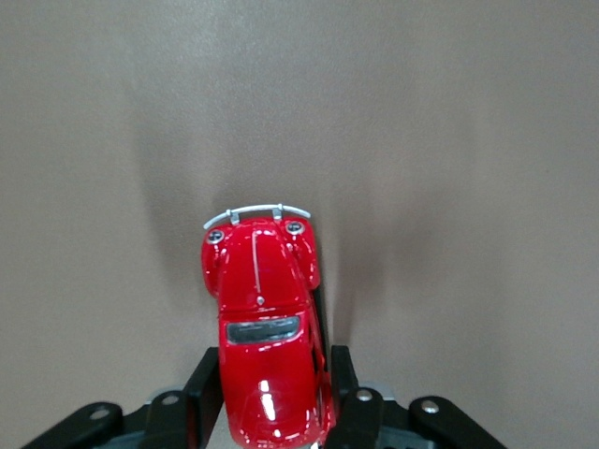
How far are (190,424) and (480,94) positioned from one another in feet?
0.535

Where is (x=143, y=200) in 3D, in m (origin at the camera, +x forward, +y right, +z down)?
(0.154, -0.068, -0.012)

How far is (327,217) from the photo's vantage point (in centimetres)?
15.6

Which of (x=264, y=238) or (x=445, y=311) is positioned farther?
(x=445, y=311)

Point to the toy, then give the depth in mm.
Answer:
(263, 310), 134 mm

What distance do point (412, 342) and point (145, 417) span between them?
0.369ft

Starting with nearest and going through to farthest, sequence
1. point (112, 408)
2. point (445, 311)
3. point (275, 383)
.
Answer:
1. point (112, 408)
2. point (275, 383)
3. point (445, 311)

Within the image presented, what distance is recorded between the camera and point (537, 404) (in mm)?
171

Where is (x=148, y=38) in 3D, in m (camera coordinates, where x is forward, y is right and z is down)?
(0.144, -0.062, -0.076)

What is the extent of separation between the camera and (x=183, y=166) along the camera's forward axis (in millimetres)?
152

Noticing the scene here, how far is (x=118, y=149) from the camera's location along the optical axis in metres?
0.150

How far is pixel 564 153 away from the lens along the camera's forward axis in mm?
153

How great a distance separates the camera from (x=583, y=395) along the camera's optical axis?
0.559ft

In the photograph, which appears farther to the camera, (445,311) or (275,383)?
(445,311)

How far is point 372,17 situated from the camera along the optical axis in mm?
144

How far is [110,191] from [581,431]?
24.4cm

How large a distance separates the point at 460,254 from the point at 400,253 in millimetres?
27

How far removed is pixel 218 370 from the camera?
0.492 ft
